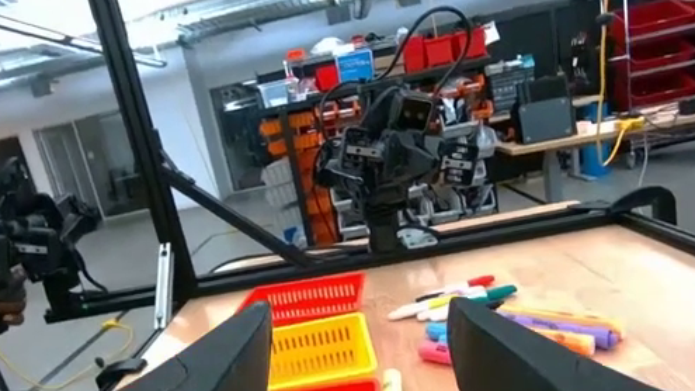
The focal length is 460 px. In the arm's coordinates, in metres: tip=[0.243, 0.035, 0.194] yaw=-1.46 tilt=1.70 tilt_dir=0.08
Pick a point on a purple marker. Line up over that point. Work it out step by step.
Purple marker: at (605, 336)
Spot straight below the gripper: below the image
Offset right in the image ≈ 0.218 m
Offset up in the image ≈ 0.276 m
Image right, in the arm's axes = (cos(yaw), sin(yaw)) = (cos(-1.46), sin(-1.46)) = (0.111, -0.994)
Image up, in the arm's axes = (-sin(yaw), cos(yaw)) = (0.994, 0.111)
Move = offset right × image right + offset up × image up = 0.218 × (0.111, -0.994) + 0.276 × (0.994, 0.111) = (0.299, -0.186) m
New position = tip + move = (0.243, 0.035) + (0.299, -0.186) = (0.542, -0.151) m
Distance to move = √(0.299² + (-0.186)²) = 0.352 m
Lined up before moving (within 0.02 m)? 0.352 ≥ 0.02, so no
